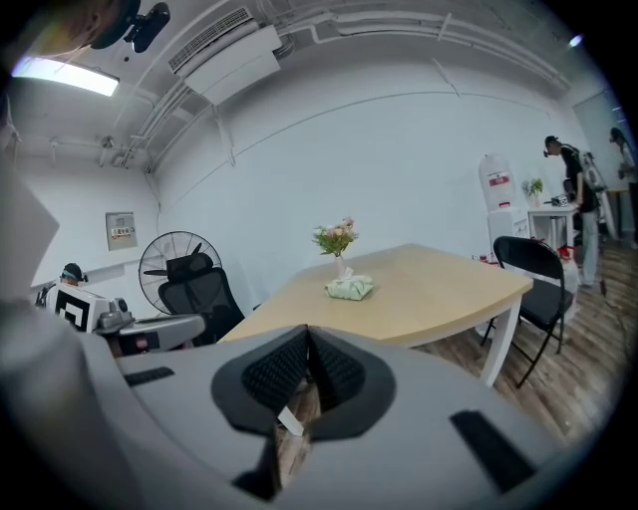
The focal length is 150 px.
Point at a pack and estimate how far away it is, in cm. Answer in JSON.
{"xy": [350, 288], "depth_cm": 50.9}
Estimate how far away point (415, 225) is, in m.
1.121
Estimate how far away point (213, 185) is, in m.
1.497
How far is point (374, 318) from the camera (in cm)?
37.1
